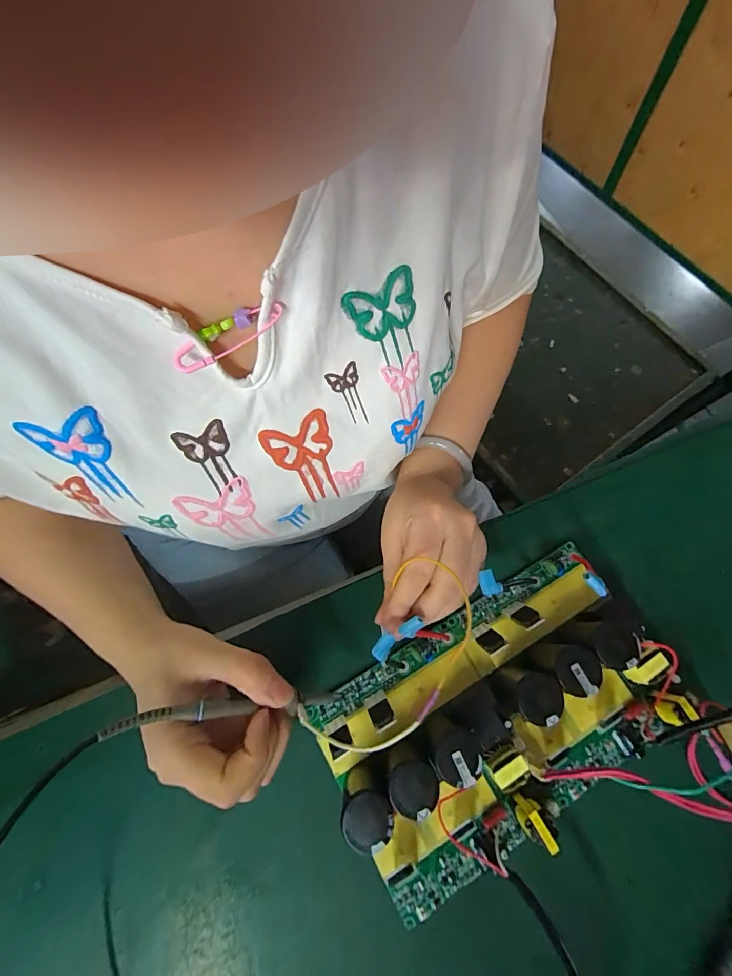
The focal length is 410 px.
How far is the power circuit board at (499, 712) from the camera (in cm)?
26.7
